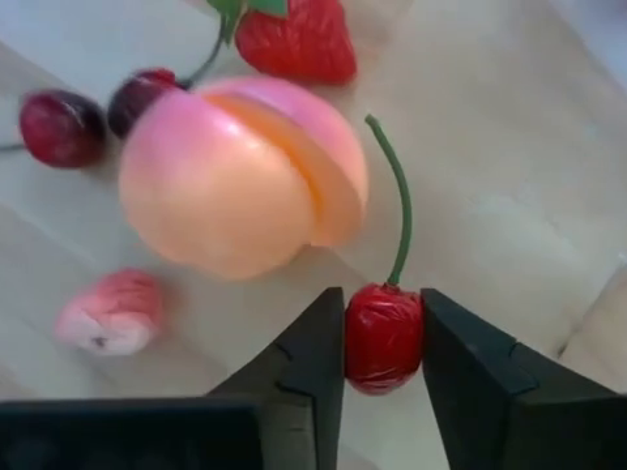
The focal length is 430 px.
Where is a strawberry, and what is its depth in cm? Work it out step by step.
Pixel: (297, 38)
Edge pixels: (234, 42), (350, 42)
Size in the image = 350 - 234 = 116 px
Actual size ≈ 3.2 cm
Distance = focal length * actual size / size in the image = 430 * 3.2 / 116 = 11.9 cm
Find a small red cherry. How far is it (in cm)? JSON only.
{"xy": [383, 336], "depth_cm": 10.1}
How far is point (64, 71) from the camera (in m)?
0.145
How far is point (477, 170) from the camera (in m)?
0.130
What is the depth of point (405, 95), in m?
0.134
